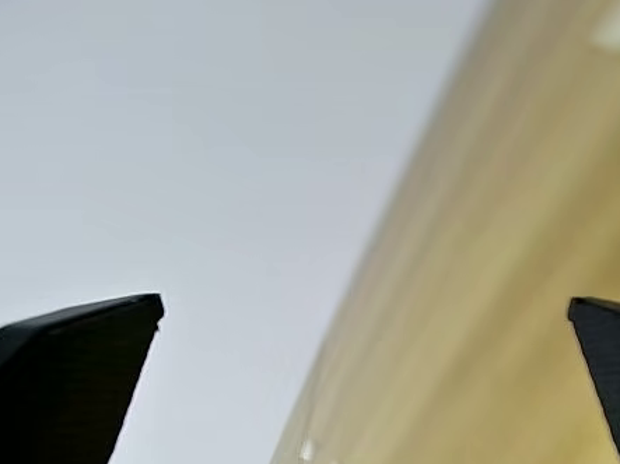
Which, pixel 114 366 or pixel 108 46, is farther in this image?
pixel 108 46

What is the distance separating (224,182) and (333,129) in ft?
0.589

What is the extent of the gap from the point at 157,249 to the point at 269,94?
0.291m

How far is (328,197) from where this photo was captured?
66.7 cm

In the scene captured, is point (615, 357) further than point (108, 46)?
No

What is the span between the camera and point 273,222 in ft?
2.218

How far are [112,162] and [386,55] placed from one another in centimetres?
41.4

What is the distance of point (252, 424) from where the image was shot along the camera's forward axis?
31.70 inches

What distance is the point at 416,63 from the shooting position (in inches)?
23.55

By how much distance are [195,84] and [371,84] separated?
0.241 meters

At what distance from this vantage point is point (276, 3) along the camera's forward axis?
1.883 ft

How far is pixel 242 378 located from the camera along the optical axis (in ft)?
2.532

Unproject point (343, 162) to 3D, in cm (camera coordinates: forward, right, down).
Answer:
(64.8, 5.2, -10.5)

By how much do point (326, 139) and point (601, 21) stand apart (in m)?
0.388

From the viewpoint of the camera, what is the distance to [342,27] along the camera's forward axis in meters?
0.582

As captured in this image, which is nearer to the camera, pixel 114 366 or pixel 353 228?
pixel 114 366

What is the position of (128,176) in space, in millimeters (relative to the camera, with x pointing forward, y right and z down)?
(648, -257, -78)

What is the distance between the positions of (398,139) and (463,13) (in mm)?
185

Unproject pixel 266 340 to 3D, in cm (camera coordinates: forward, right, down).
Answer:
(75.0, -7.5, 19.2)

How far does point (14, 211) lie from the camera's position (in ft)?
2.184

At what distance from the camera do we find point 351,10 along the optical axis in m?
0.575
